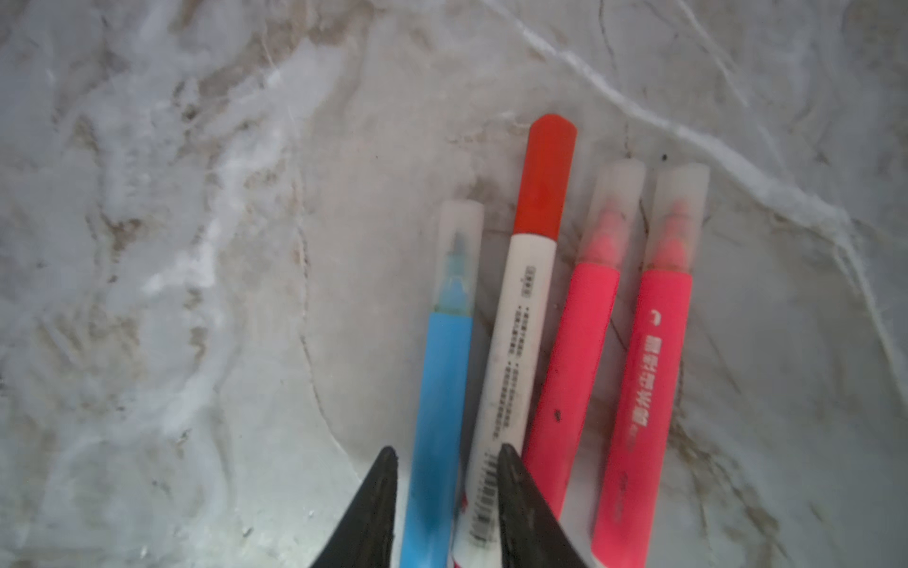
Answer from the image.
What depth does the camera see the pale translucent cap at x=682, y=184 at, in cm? 11.2 centimetres
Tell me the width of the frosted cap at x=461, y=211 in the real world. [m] 0.015 metres
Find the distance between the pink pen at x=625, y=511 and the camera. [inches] 4.0 inches
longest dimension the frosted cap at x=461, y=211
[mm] 39 millimetres
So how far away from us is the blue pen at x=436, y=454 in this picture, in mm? 100 millimetres
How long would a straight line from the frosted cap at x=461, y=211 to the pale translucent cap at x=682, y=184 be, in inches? 3.1 inches
